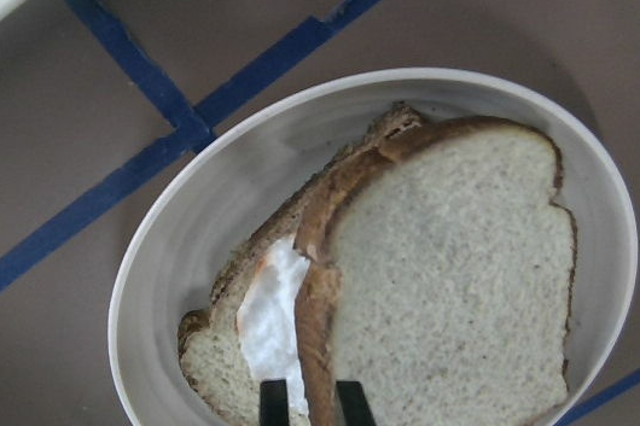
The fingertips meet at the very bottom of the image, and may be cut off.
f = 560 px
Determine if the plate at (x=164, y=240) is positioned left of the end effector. yes
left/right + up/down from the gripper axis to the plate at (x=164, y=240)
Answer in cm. left: 4.7 centimetres, up: 4.5 centimetres
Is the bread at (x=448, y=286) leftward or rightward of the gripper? right
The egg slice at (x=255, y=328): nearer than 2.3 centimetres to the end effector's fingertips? no
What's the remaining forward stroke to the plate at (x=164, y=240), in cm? 3.3 centimetres
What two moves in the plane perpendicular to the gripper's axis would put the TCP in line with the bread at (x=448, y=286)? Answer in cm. right: 4.7 centimetres, up: 3.1 centimetres
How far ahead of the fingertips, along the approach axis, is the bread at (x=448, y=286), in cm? 2.8 centimetres
